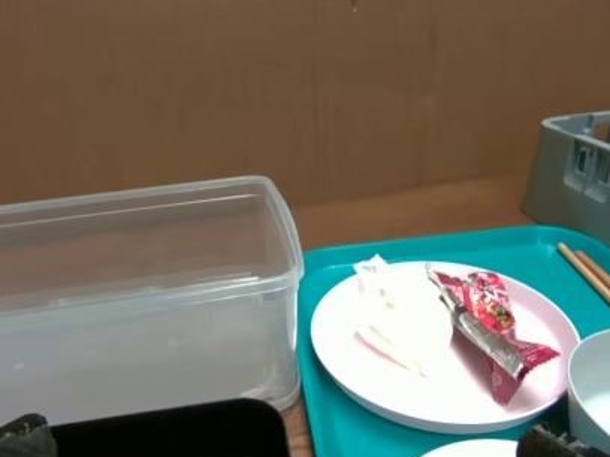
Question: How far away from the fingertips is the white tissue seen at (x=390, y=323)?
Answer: The gap from the gripper tips to the white tissue seen at (x=390, y=323) is around 277 mm.

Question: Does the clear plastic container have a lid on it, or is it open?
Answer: It is open at the top, with no lid on it.

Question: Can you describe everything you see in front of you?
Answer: A clear plastic container stands on the left of a brown surface, with a teal tray to its right. On the tray are a white plate holding a crumpled white tissue and red and silver wrappers, along with other white dishes and a pair of wooden sticks that look like chopsticks. A grey crate sits at the far right, and a plain brown wall is behind everything.

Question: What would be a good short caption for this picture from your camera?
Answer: Tabletop with used dishes and a tub

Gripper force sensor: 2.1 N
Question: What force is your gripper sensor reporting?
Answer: My gripper force sensor is reporting 2.1 N.

